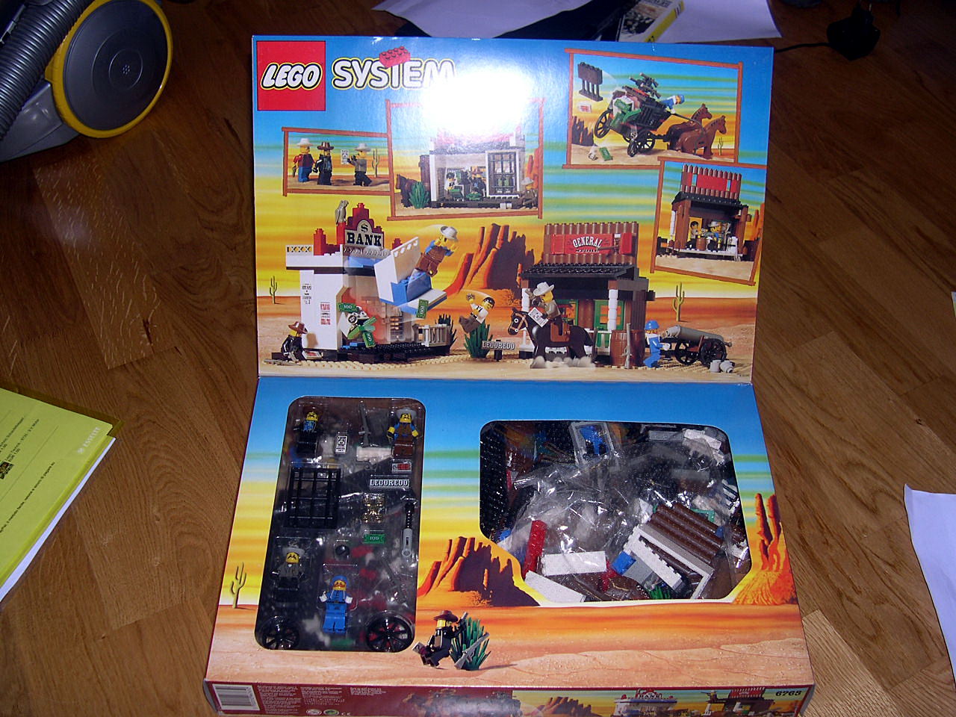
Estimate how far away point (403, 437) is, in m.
0.89
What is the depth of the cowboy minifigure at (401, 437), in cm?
89.9
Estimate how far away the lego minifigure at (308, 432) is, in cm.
89.8
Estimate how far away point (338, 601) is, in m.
0.78
